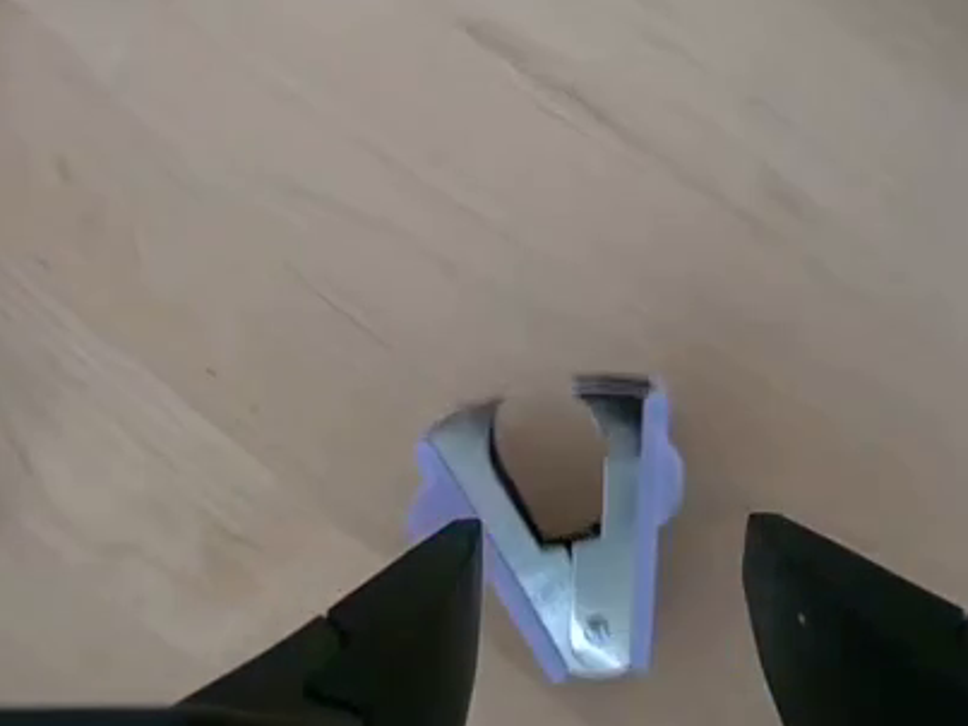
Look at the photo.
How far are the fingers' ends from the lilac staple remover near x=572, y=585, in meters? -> 0.026
